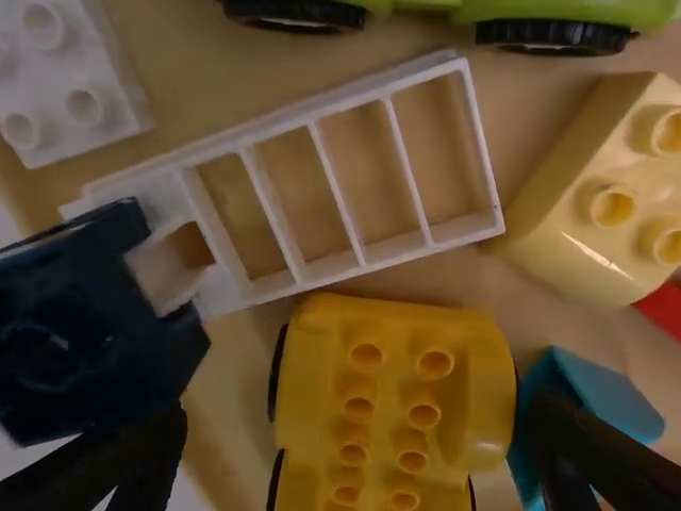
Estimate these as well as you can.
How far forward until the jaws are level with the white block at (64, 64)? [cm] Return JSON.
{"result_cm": 3.0}
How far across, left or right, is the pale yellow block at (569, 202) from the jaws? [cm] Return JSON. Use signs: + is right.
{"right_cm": 4.5}
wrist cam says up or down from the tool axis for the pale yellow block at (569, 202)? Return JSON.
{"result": "up"}
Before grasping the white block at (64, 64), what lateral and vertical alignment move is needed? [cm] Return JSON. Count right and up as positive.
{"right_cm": -6.3, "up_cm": 7.1}
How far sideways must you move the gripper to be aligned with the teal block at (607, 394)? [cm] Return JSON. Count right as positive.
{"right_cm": 6.8}
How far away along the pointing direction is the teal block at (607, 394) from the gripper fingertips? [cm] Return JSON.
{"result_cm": 1.3}
